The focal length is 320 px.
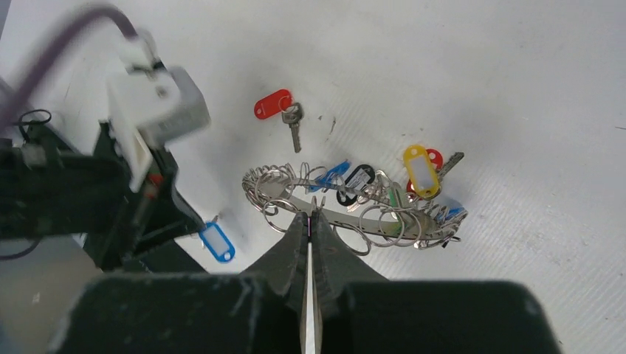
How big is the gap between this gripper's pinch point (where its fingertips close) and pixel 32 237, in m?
0.171

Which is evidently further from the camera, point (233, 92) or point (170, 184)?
point (233, 92)

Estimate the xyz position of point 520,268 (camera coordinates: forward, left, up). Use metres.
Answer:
(0.262, -0.172, -0.074)

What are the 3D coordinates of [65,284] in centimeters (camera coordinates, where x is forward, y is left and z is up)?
(50.6, 39.8, -16.8)

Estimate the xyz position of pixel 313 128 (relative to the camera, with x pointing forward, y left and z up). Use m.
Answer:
(0.330, 0.000, 0.053)

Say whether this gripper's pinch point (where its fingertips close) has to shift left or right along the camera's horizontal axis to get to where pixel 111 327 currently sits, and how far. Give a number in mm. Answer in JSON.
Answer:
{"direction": "left", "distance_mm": 18}

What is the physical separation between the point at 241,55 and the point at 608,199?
36.4 cm

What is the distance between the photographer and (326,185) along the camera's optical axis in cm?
31.5

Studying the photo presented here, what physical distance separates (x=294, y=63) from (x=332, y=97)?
0.059m

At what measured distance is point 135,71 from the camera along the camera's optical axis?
191mm

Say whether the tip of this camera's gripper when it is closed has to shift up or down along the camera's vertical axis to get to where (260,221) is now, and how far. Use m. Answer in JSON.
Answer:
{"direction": "down", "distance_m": 0.029}

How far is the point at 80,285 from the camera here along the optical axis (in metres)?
0.491

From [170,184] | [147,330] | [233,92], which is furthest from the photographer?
[233,92]

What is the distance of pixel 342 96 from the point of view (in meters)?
0.316

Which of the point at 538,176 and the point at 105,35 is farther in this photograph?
the point at 105,35

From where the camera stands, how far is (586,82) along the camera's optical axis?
24.1 cm

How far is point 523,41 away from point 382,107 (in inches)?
4.84

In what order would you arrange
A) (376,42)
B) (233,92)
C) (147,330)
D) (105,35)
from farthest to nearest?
1. (105,35)
2. (233,92)
3. (376,42)
4. (147,330)

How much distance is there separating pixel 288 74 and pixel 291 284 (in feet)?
0.990

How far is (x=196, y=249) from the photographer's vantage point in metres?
0.395

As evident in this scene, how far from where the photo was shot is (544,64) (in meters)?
0.251

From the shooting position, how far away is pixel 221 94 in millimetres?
374

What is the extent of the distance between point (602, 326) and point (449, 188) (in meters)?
0.150

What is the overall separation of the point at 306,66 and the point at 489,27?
0.168 metres

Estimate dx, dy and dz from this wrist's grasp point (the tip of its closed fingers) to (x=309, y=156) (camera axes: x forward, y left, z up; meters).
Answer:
(0.183, 0.003, 0.042)

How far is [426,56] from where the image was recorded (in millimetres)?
285
